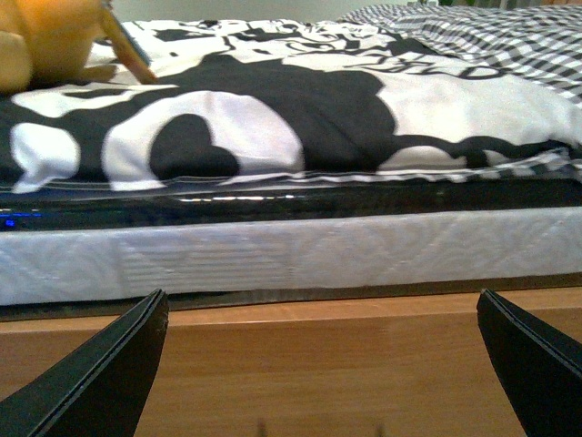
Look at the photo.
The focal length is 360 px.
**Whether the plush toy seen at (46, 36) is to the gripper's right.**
No

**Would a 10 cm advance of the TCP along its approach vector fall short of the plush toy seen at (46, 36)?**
Yes

